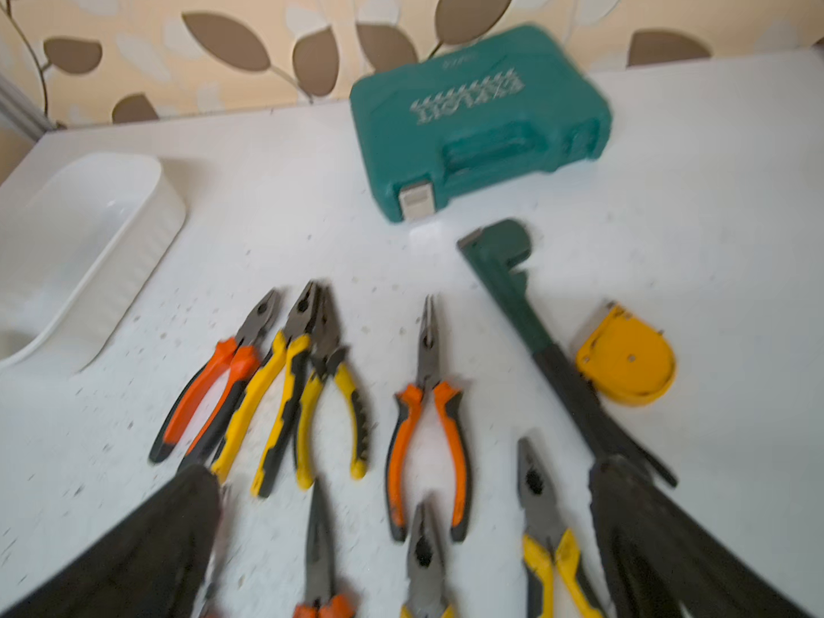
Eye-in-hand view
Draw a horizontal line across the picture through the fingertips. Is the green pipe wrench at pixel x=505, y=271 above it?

yes

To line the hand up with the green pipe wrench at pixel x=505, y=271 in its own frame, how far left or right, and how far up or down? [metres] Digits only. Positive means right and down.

+0.090, +0.061

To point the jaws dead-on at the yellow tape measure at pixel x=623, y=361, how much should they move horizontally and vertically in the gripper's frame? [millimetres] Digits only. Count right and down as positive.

+160, +90

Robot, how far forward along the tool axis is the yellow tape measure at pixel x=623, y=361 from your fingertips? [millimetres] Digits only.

157

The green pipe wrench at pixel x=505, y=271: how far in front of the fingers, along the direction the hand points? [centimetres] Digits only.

23.2

